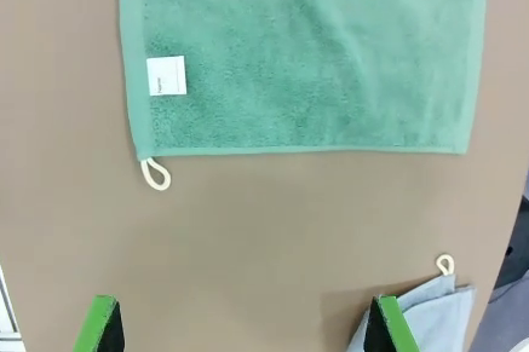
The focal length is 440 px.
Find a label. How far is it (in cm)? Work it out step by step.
Location: (166, 78)
Opposite edges: (147, 77), (184, 75)
Apparent size = √((184 - 147)² + (77 - 75)²) = 37 px
Real size ≈ 3.0 cm
Distance = focal length × real size / apparent size = 440 × 3.0 / 37 = 35.7 cm
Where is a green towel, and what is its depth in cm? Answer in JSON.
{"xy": [306, 18], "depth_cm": 34.3}
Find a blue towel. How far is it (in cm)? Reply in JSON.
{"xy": [433, 309], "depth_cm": 48.8}
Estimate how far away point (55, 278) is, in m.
0.407
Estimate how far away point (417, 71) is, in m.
0.377
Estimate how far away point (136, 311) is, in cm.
43.6
